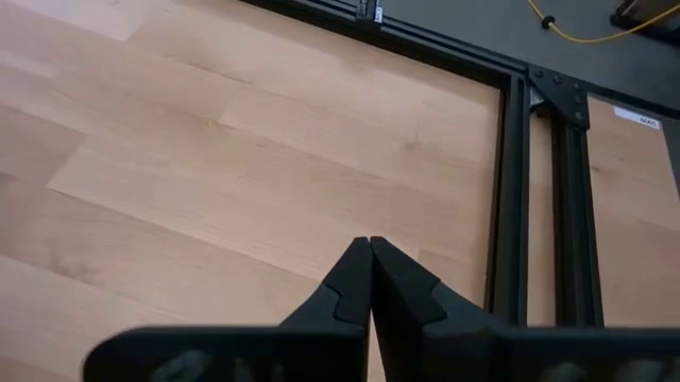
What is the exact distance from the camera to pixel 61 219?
231 millimetres

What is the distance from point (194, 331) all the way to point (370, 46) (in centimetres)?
37.2

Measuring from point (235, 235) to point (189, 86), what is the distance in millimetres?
145

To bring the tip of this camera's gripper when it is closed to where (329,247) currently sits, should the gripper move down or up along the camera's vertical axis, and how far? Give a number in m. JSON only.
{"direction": "down", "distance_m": 0.023}

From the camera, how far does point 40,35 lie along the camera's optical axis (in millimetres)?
299

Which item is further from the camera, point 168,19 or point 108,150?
point 168,19

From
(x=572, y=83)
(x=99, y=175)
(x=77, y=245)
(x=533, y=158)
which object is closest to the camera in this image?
(x=77, y=245)

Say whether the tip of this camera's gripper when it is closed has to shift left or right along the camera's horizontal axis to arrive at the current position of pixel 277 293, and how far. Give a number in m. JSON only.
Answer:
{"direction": "left", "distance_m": 0.053}

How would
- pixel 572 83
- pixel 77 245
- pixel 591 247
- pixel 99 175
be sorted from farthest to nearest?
pixel 572 83
pixel 591 247
pixel 99 175
pixel 77 245

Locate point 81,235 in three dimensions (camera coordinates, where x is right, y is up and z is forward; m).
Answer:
(-0.173, -0.029, 0.229)

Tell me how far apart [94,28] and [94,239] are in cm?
20.8

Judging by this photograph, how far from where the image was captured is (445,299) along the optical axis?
66 mm

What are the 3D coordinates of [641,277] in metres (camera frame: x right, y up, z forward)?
(0.248, -0.071, 0.283)

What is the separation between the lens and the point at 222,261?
238mm

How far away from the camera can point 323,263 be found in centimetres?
24.9

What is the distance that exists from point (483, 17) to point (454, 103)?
209.8 centimetres

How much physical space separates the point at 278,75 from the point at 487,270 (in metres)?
0.247

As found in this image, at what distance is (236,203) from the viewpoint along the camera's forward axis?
0.848 ft

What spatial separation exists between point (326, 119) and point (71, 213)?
0.203 metres

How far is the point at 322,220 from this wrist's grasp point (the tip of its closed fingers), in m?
0.157

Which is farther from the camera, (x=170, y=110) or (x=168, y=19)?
(x=168, y=19)

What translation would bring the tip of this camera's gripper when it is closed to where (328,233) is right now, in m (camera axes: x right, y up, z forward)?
(-0.019, -0.013, 0.151)

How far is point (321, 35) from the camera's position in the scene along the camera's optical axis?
0.359 metres

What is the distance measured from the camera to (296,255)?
24.9cm

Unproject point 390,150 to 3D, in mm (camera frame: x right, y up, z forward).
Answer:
(44, 37, 306)

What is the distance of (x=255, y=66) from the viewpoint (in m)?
0.324
